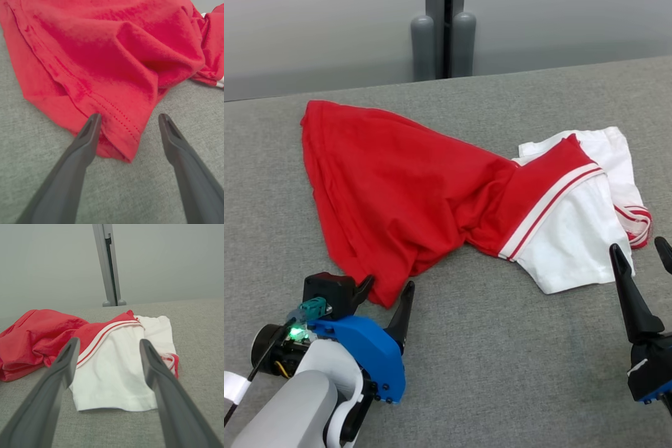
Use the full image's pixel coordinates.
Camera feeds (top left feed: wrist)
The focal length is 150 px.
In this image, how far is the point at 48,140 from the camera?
4.29 inches

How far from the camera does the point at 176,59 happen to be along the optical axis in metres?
0.10

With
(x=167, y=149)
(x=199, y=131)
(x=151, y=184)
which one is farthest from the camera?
(x=199, y=131)

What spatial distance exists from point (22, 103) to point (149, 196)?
111 millimetres

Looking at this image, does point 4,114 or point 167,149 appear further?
point 4,114

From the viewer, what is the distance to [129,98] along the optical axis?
0.353ft

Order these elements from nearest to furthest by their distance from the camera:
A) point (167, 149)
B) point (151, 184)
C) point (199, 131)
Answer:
point (167, 149), point (151, 184), point (199, 131)

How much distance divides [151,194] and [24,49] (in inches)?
6.33

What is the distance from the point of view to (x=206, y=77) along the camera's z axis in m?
0.14

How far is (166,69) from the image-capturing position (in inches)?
4.24

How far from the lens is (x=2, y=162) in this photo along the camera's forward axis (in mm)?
100

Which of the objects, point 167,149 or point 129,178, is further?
point 129,178

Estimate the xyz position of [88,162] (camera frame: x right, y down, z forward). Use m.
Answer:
(-0.012, 0.026, 0.082)

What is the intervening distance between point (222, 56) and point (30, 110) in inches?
7.45

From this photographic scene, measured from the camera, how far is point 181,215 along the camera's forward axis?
94 millimetres

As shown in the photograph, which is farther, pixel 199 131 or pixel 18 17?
pixel 18 17

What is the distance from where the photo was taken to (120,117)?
4.03 inches

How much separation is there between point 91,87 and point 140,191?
82 millimetres

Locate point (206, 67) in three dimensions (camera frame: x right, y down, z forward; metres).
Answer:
(0.099, -0.047, 0.145)

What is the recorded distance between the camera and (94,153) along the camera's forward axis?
0.09 metres

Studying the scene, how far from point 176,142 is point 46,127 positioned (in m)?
0.09

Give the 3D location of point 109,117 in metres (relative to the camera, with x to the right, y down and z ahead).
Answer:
(-0.002, 0.004, 0.104)

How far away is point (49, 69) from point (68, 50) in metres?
0.02
